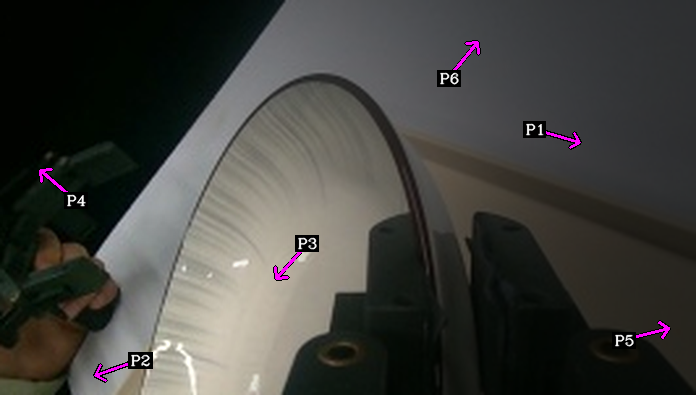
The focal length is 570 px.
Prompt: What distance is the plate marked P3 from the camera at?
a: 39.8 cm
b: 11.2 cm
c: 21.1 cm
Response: c

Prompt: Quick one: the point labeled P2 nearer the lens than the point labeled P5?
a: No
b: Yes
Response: a

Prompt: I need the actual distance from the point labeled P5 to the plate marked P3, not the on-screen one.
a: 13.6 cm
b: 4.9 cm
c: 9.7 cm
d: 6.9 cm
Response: a

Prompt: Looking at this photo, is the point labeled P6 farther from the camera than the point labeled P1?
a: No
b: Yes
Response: b

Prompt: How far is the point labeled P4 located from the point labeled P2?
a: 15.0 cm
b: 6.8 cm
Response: a

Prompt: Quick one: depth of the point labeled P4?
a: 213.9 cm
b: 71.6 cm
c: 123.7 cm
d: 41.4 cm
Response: d

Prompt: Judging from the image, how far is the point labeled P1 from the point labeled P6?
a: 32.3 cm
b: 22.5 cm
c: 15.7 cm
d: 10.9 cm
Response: d

